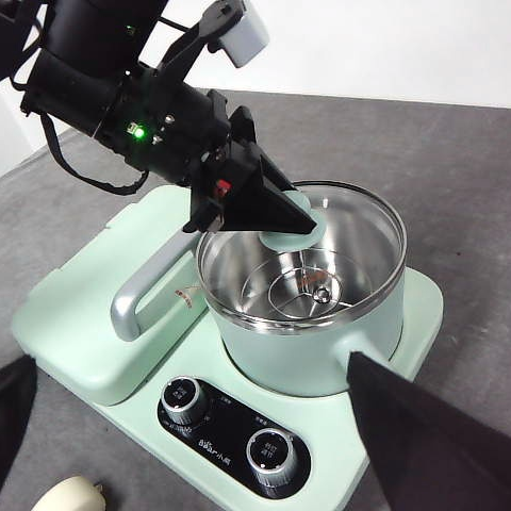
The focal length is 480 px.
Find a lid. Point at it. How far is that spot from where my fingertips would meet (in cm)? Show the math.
Where the fingertips would meet: at (195, 369), depth ≈ 12.3 cm
Lid: at (322, 284), depth ≈ 38.4 cm
Forward = object depth - fingertip depth = 38.4 - 12.3 = 26.1 cm
Right of the fingertips ≈ 10.3 cm
Down from the fingertips ≈ -0.5 cm
Total distance = √(forward² + right² + down²) = √(26.1² + 10.3² + (-0.5)²) = 28.1 cm
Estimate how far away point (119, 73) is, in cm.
28.4
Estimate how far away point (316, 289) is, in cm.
38.4
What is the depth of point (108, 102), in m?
0.286
